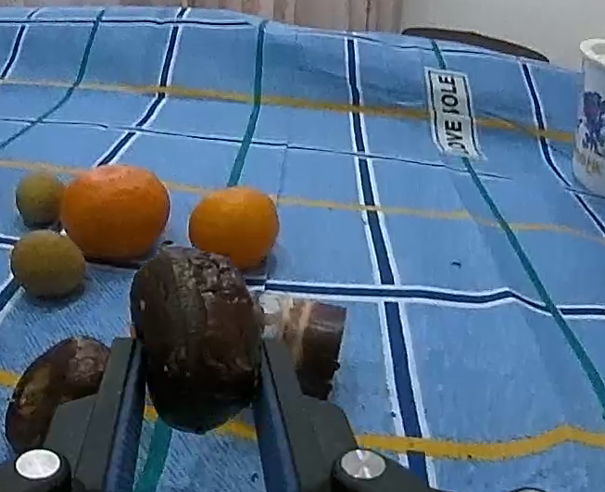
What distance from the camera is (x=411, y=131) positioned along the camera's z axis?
16.53 inches

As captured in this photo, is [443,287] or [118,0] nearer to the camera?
[443,287]

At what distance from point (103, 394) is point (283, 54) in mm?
397

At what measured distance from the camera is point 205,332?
0.103m

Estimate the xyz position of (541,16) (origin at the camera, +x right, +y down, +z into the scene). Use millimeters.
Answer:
(1074, -949, 2169)

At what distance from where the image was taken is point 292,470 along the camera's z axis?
0.268 ft

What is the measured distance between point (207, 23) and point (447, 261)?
1.046ft

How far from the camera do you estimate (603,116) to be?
0.345 m

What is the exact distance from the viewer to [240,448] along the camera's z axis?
157 mm

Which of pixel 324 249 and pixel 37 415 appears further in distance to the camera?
pixel 324 249

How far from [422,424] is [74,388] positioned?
0.105 metres

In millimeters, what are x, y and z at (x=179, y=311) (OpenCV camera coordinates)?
(-23, 12, 104)

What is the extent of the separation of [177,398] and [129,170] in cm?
15.9

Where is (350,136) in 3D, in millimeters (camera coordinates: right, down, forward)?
(35, -76, 397)

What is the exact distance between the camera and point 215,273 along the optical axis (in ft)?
0.366

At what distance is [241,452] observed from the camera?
0.156 meters

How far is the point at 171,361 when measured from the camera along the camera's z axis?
0.102 m

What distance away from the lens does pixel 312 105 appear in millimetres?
433

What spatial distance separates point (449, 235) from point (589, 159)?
17.1 centimetres

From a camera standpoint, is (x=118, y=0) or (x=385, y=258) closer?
(x=385, y=258)

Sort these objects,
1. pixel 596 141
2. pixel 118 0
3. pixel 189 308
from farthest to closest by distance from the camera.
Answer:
pixel 118 0 > pixel 596 141 > pixel 189 308

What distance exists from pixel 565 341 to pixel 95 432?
0.621ft

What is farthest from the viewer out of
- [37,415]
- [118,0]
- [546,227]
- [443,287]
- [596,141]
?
[118,0]
